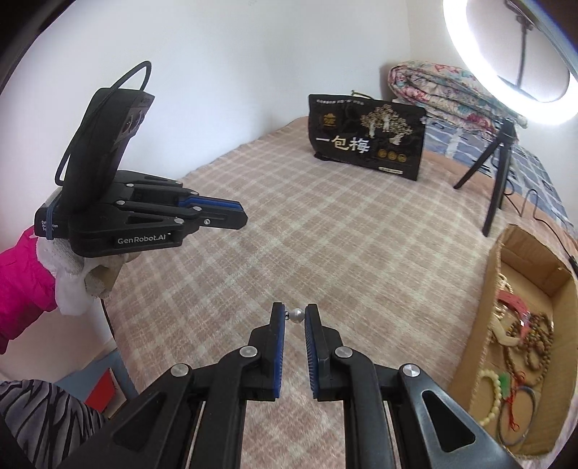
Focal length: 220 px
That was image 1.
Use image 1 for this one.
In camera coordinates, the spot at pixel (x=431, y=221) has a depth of 29 cm.
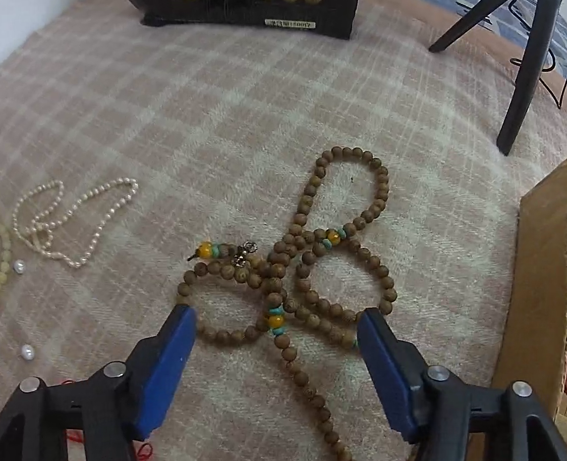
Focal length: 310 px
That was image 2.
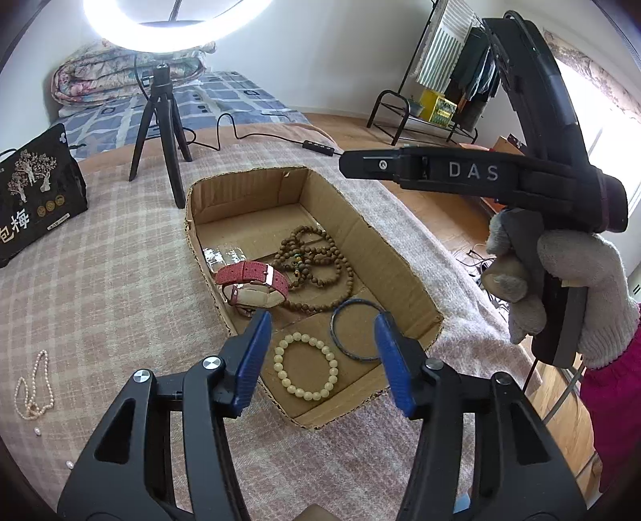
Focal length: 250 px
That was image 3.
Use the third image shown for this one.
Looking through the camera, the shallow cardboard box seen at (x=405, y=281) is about 25 cm away.
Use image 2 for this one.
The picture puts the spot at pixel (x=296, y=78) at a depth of 21 cm.
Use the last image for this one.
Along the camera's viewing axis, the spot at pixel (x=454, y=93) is 174 cm out.
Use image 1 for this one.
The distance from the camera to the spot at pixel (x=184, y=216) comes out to 15 cm.
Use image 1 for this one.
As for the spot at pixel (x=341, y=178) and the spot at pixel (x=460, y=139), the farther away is the spot at pixel (x=460, y=139).
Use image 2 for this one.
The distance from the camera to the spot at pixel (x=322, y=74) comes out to 22 cm.
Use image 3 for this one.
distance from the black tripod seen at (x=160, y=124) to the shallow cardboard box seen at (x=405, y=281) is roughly 36 cm
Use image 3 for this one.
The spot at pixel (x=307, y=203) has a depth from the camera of 34 cm.
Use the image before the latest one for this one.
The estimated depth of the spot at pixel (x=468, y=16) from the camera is 20 cm.
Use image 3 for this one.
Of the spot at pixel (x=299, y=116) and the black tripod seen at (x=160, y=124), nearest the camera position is the black tripod seen at (x=160, y=124).
